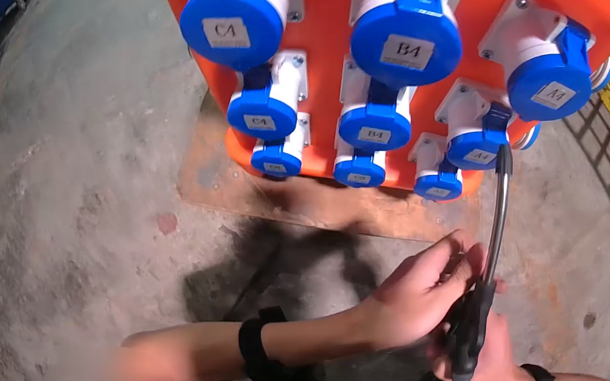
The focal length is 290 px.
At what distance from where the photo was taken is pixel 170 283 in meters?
0.585

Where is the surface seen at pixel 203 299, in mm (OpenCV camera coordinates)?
(-224, 239, 572)

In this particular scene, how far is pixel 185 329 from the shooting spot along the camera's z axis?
0.750 ft

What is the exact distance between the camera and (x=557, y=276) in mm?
545

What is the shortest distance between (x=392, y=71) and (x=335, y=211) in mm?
356

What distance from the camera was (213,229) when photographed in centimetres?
62.2

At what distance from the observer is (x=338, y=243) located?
61.0 centimetres

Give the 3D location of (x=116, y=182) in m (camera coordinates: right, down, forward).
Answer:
(-0.512, -0.014, 0.663)

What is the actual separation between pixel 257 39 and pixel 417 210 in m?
0.428

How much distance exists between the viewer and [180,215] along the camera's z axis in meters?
0.634

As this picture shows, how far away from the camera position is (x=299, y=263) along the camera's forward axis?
0.604 m

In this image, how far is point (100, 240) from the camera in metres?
0.616

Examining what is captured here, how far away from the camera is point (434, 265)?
0.198 meters

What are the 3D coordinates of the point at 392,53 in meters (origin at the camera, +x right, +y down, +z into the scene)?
(0.049, -0.078, 0.146)
